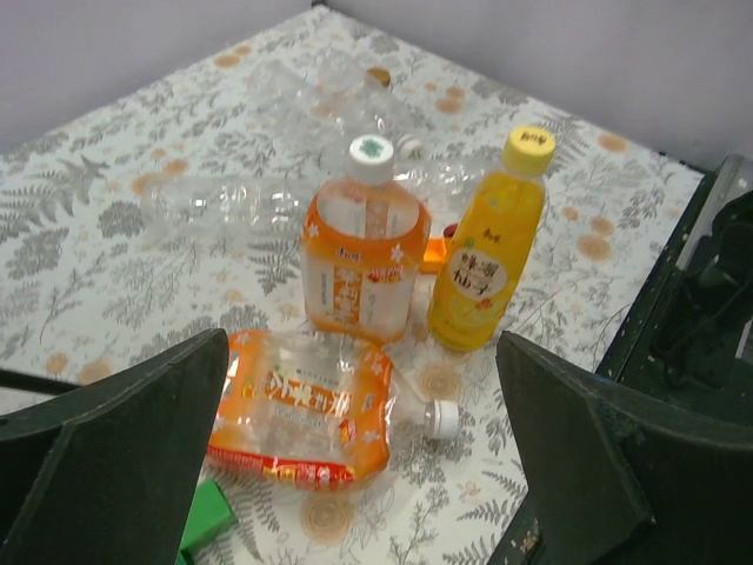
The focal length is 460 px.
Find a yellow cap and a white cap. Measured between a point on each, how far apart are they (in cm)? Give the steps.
Yellow cap: at (530, 147), depth ≈ 28.0 cm
White cap: at (372, 152), depth ≈ 29.6 cm
Offset in the image plane ≈ 9.6 cm
Depth offset = 29.6 - 28.0 = 1.6 cm
Distance = √(offset in the image plane² + depth offset²) = √(9.6² + 1.6²) = 9.7 cm
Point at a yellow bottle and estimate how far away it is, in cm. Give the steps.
Position in the image: (492, 240)
Edges: (459, 224), (528, 252)
Span in the image = √((528 - 459)² + (252 - 224)²) = 74 px
Real span ≈ 5.3 cm
Depth = focal length · real span / span in the image = 460 · 5.3 / 74 = 32.9 cm
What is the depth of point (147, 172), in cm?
56.6
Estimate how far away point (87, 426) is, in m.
0.076
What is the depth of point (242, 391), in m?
0.332
